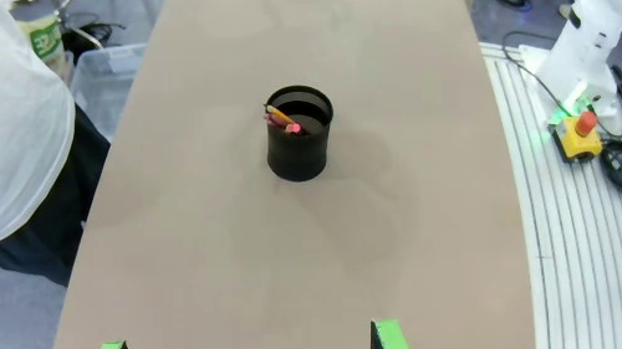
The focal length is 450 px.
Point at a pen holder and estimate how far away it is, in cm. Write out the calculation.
Location: (296, 155)
Endpoints: (299, 86), (299, 180)
Apparent size = 180 - 86 = 94 px
Real size ≈ 12.3 cm
Depth = focal length · real size / apparent size = 450 · 12.3 / 94 = 58.9 cm
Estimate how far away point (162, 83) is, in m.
0.700
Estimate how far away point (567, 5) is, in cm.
207.9
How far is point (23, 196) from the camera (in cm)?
70.7
